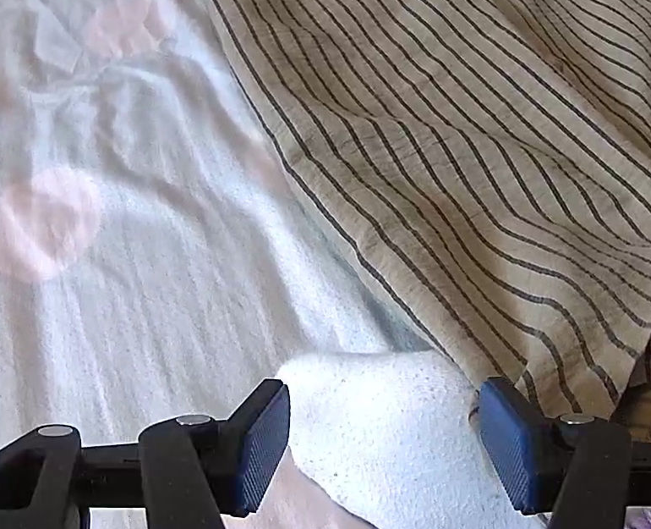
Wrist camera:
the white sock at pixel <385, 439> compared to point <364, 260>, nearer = the white sock at pixel <385, 439>
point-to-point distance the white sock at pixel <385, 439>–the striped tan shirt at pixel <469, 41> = 0.252 meters
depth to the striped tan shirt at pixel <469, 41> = 0.359 meters
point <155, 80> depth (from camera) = 0.361 meters
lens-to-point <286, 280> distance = 0.282 meters
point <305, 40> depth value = 0.363 meters
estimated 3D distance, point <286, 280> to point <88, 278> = 0.096 meters
